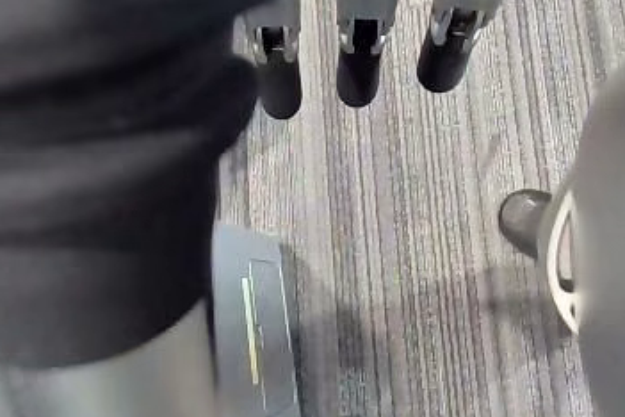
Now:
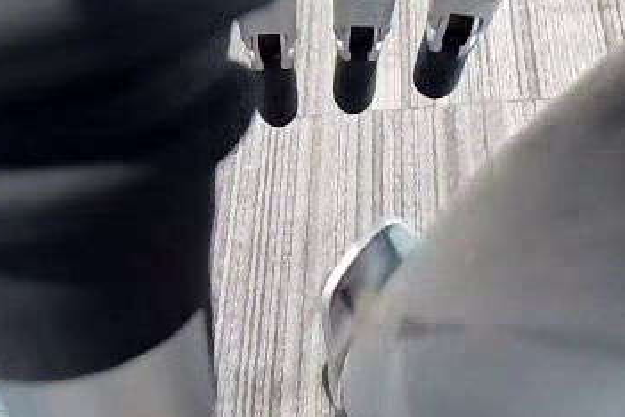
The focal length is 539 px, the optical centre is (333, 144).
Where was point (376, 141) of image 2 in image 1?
[520, 16]
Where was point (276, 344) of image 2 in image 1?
[463, 192]
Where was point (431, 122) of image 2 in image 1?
out of view
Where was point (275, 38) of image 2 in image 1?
on the gripper
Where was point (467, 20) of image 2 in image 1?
on the gripper
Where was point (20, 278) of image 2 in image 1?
on the gripper
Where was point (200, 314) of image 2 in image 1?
on the gripper
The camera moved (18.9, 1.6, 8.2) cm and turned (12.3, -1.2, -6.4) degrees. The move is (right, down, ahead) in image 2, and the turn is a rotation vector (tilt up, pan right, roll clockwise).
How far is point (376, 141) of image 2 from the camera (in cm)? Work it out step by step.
Match in image 1: (520, 16)
Lens distortion: small
Without the rotation = (520, 16) rotated by (-12.3, 1.2, 6.4) degrees = (535, 155)
Shift in x = 535 - 376 = 159 px
Pixels from centre = 535 - 333 = 202 px
Depth = (focal length * move right - pixels from centre * move ahead) / shift = (539 * 18.9 - 202 * 8.2) / 159 = (10187.1 - 1656.4) / 159 = 8530.7 / 159 = 53.7 cm
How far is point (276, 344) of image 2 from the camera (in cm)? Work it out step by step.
Match in image 1: (463, 192)
Lens distortion: small
Without the rotation = (463, 192) rotated by (-12.3, 1.2, 6.4) degrees = (468, 329)
Shift in x = 468 - 276 = 192 px
Pixels from centre = 468 - 333 = 135 px
Depth = (focal length * move right - pixels from centre * move ahead) / shift = (539 * 18.9 - 135 * 8.2) / 192 = (10187.1 - 1107) / 192 = 9080.1 / 192 = 47.3 cm
